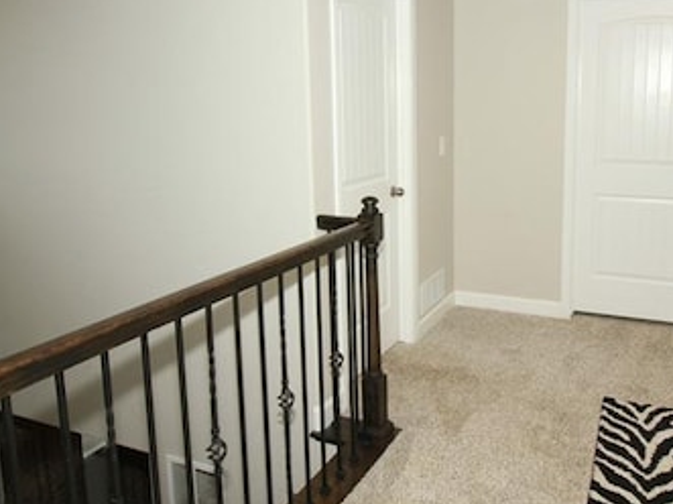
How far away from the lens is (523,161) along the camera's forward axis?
3.80 m

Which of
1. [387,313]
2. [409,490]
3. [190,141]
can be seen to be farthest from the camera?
[387,313]

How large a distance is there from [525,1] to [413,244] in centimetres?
170

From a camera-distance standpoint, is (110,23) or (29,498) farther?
(29,498)

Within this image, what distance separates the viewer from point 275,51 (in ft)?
8.40

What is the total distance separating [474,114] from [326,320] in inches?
74.1

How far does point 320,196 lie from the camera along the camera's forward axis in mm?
2679

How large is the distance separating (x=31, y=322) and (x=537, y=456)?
2879 mm

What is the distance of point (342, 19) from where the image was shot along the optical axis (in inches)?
112

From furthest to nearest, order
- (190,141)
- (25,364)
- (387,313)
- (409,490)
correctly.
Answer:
1. (387,313)
2. (190,141)
3. (409,490)
4. (25,364)

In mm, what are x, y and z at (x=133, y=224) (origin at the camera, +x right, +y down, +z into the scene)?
(-976, -153, 3210)

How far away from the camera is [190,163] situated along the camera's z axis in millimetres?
2926

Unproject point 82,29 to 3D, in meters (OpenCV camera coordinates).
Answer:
(-1.21, -1.09, 3.09)

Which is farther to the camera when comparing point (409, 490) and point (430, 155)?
point (430, 155)

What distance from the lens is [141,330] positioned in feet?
4.75

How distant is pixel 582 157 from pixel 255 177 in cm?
211

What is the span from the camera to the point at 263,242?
279 cm

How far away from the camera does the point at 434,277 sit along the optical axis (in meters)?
3.90

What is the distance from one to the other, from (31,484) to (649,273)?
4.01 metres

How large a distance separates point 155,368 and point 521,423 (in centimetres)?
183

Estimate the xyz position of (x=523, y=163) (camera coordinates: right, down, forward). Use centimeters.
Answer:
(124, -59, 380)

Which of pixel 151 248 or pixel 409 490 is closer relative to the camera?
pixel 409 490

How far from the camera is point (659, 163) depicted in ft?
11.1
